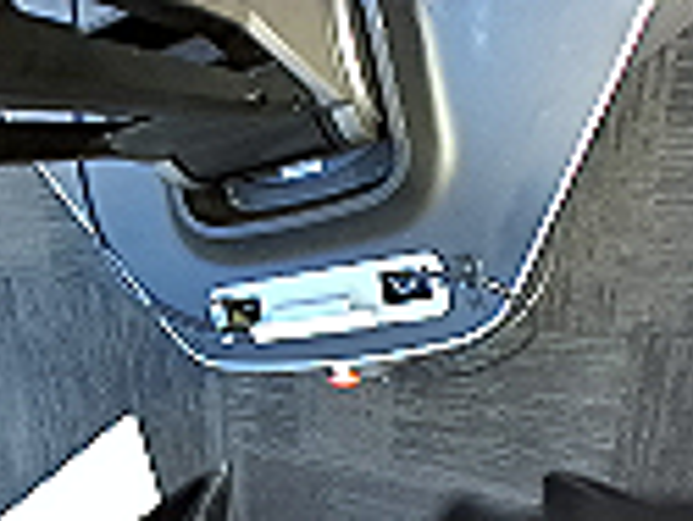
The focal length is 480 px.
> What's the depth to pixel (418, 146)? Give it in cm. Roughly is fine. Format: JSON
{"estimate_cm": 40}
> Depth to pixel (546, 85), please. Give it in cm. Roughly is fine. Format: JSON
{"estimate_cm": 38}
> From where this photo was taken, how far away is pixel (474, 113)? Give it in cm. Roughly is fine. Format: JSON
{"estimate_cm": 39}
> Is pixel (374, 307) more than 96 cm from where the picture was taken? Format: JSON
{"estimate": false}
